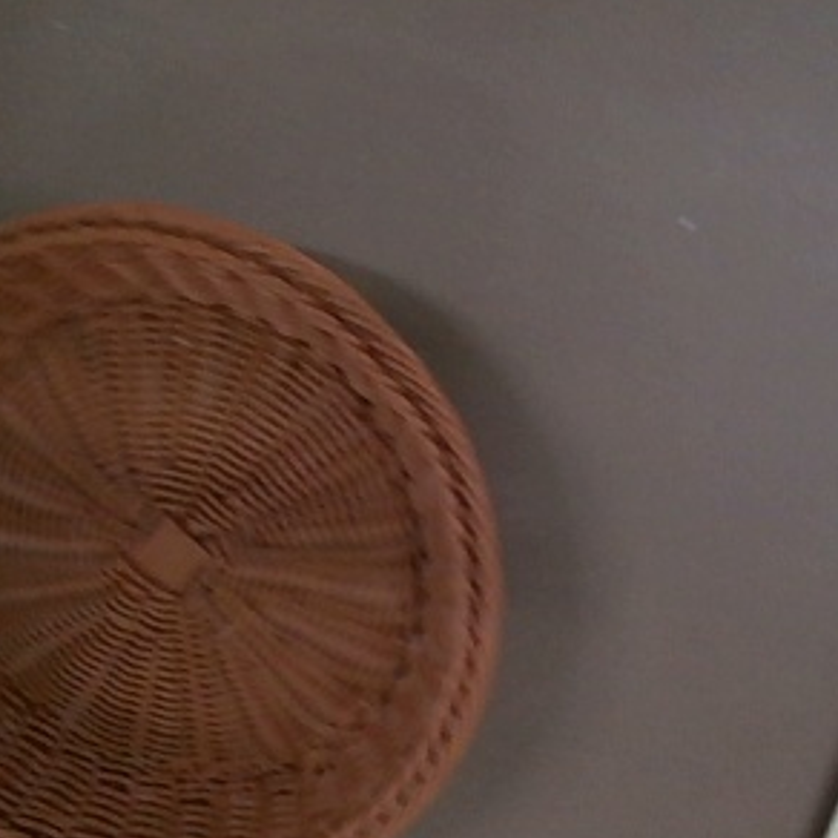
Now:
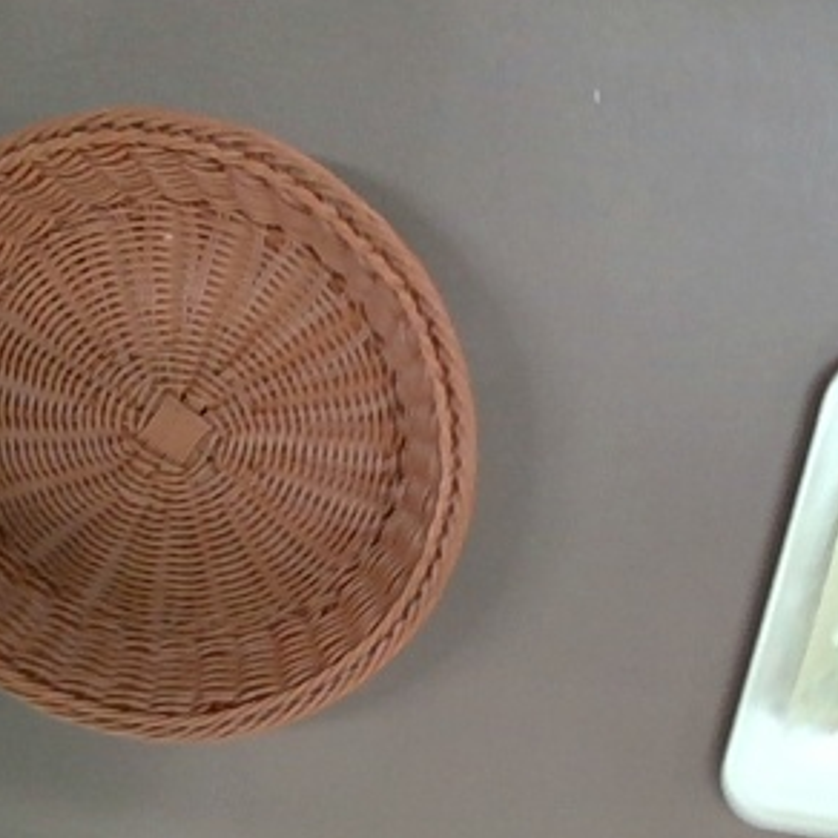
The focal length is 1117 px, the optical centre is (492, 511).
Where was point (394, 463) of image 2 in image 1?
[412, 616]
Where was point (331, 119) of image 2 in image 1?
[376, 224]
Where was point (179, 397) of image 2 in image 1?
[176, 519]
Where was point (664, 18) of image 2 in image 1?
[775, 140]
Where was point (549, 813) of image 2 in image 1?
out of view
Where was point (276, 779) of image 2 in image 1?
out of view
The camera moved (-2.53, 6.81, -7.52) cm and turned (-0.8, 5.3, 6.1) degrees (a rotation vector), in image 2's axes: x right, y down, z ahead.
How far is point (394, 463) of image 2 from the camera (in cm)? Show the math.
Same point in image 1: (412, 616)
Lens distortion: small
With the camera's turn undone = (412, 616) rotated by (0.8, -5.3, -6.1) degrees = (318, 615)
Disparity in y = 615 − 463 = 152 px
Pixels from centre = 615 − 511 = 104 px
Depth = (focal length × move down − pixels from centre × move ahead) ÷ disparity = (1117 × 6.81 − 104 × (-7.52)) ÷ 152 = (7606.77 − (-782.08)) ÷ 152 = 8388.85 ÷ 152 = 55.2 cm
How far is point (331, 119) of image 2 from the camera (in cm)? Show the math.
Same point in image 1: (376, 224)
Lens distortion: small
With the camera's turn undone = (376, 224) rotated by (0.8, -5.3, -6.1) degrees = (238, 223)
Disparity in y = 223 − 119 = 104 px
Pixels from centre = 223 − 511 = -288 px
Depth = (focal length × move down − pixels from centre × move ahead) ÷ disparity = (1117 × 6.81 − (-288) × (-7.52)) ÷ 104 = (7606.77 − 2165.76) ÷ 104 = 5441.01 ÷ 104 = 52.3 cm
